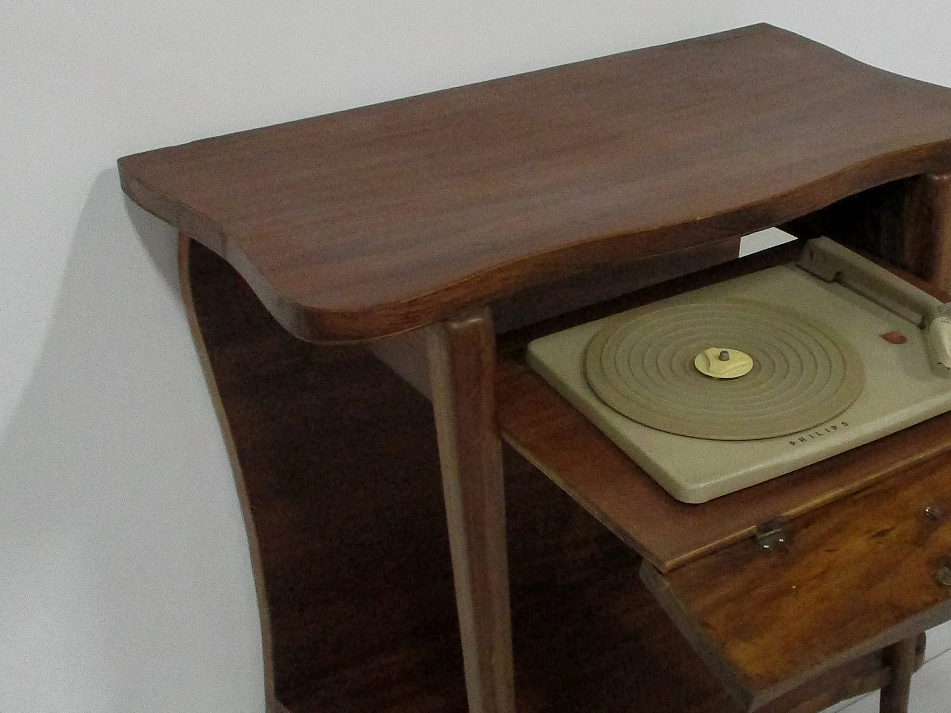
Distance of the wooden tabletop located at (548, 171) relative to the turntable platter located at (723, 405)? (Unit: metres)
0.21m
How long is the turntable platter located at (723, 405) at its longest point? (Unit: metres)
0.19m
